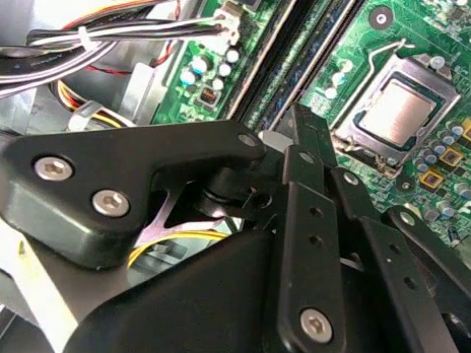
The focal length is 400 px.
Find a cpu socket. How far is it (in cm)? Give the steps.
Position in the image: (397, 106)
Opposite edges: (355, 156), (429, 69)
Size in pixels = sqrt((429 - 355)^2 + (156 - 69)^2) = 114 px
True size ≈ 6.5 cm
Distance = focal length * true size / size in pixels = 400 * 6.5 / 114 = 22.8 cm
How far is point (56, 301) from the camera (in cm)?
6.7
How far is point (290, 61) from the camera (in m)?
0.211
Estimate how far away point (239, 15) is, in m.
0.186
